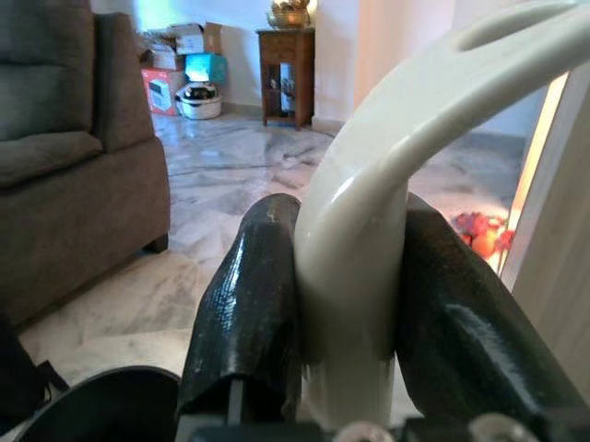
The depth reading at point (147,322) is 112.7 cm.
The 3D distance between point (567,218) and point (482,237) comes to 70.2 cm.
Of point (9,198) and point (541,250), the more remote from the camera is point (9,198).
